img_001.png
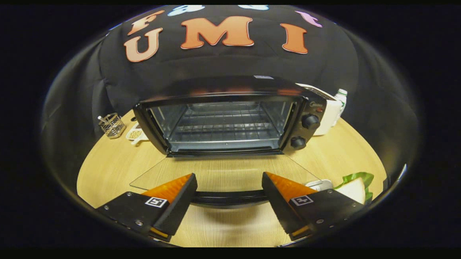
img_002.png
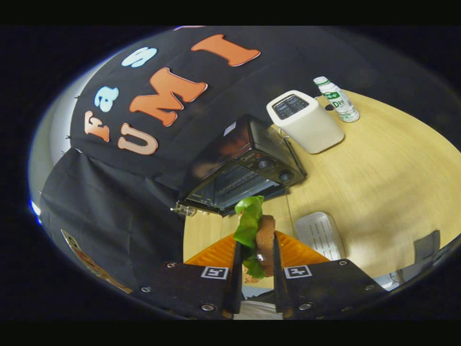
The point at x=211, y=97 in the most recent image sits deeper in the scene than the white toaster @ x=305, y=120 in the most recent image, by 31.5 centimeters.
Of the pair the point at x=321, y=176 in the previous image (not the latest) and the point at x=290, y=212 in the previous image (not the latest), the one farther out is the point at x=321, y=176 in the previous image (not the latest).
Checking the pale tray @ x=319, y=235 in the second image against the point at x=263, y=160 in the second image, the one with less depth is the pale tray @ x=319, y=235 in the second image.
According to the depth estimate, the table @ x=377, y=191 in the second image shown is 20.0 centimeters from the camera.
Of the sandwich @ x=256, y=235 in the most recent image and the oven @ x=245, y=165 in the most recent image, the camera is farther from the oven.
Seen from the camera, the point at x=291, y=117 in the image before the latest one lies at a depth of 23.1 centimeters.
